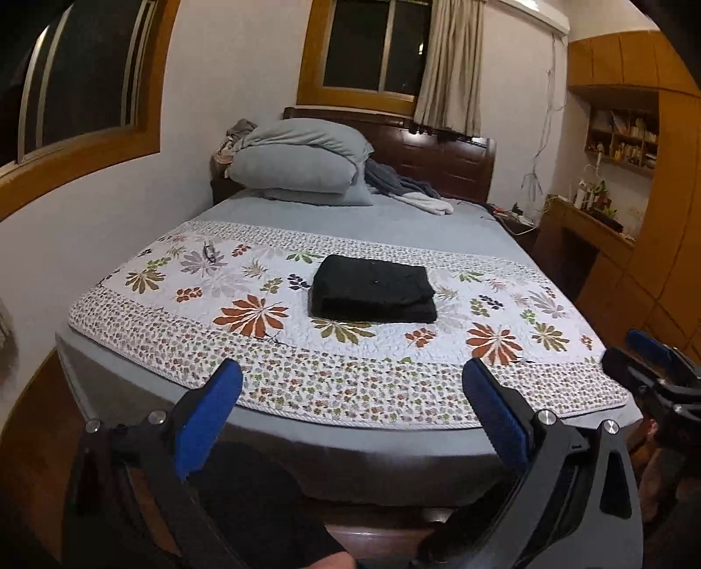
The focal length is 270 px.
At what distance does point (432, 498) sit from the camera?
0.500 m

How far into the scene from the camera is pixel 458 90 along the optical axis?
157.2 cm

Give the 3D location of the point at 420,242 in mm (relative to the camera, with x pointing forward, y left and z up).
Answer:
(1145, -297, 199)

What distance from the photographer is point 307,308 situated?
675 millimetres

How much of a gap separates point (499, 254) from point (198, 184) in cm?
209.0

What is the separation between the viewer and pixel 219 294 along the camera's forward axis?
65.7 cm

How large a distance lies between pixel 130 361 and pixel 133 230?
3.973ft

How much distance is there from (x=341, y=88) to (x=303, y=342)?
88.52 inches

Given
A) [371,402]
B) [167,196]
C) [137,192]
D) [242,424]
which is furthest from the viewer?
[167,196]

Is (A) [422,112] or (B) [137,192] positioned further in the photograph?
(A) [422,112]

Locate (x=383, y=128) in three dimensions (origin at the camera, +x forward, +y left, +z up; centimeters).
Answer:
(189.5, -24.4, 128.8)

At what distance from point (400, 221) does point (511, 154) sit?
61.62 inches

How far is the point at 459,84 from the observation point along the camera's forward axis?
1542 millimetres

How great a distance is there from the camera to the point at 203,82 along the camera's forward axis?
1336mm

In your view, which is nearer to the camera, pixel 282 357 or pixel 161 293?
pixel 282 357

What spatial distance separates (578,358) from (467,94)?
205.6cm

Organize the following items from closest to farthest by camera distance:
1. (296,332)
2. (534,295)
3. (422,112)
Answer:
1. (296,332)
2. (534,295)
3. (422,112)

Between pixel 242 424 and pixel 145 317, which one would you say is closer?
pixel 242 424

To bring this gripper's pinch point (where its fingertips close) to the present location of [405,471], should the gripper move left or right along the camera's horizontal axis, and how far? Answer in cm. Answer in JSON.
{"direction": "right", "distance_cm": 10.0}

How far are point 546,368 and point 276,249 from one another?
0.930m

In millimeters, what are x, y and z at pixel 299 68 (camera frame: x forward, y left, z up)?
(1722, 463, 1892)

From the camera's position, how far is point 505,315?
0.722 metres

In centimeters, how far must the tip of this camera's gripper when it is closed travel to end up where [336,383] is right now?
38.9

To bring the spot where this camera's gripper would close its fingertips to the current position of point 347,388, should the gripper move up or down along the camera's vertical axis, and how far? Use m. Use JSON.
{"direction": "down", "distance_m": 0.153}

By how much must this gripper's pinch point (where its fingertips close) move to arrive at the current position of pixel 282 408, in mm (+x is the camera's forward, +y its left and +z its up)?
(299, 123, -176)

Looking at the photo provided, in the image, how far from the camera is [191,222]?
3.492 ft

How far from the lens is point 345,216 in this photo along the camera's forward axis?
1.313 meters
